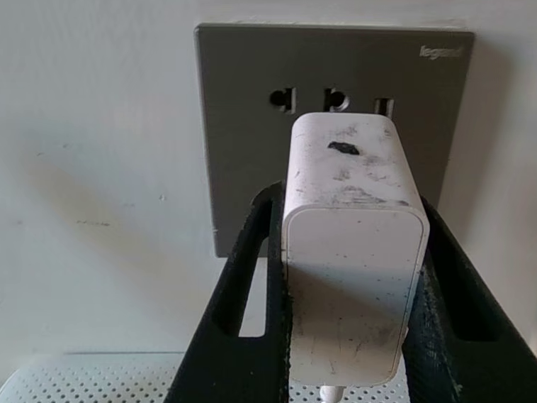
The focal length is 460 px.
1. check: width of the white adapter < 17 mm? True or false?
False.
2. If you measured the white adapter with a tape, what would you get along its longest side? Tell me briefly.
Around 71 mm long.
